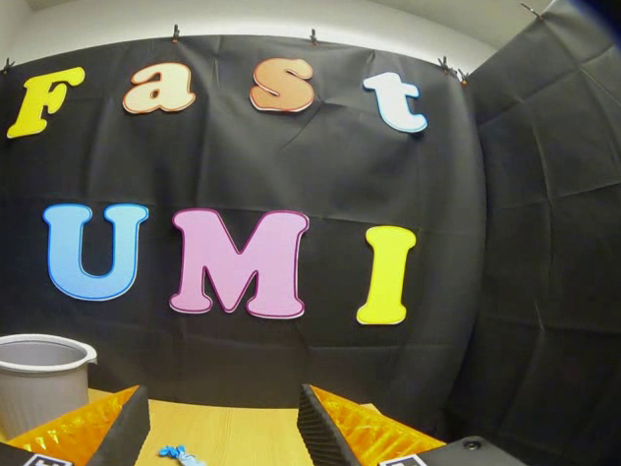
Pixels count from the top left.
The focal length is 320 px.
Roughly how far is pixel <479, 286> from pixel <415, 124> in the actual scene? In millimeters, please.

624 mm.

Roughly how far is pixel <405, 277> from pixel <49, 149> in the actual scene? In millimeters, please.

1156 mm.

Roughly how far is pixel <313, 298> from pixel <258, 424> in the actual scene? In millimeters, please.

396 mm.

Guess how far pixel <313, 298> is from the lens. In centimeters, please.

79.8 cm.

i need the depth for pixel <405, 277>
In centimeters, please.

86.7 cm.

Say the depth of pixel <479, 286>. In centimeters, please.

91.5 cm.

